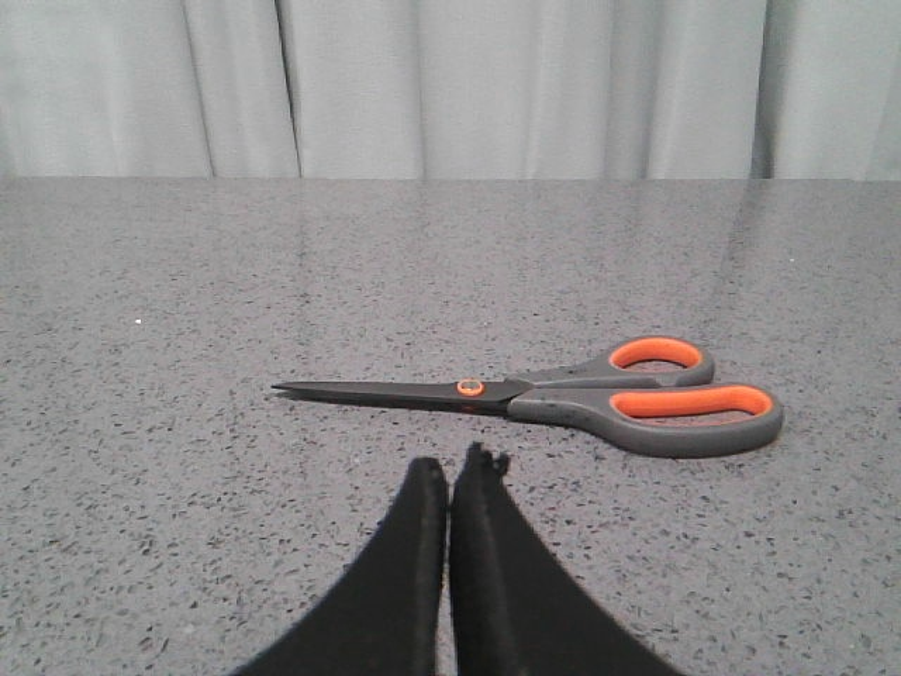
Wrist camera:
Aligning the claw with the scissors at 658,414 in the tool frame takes 9cm to the right and 7cm down.
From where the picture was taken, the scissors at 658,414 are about 28cm away.
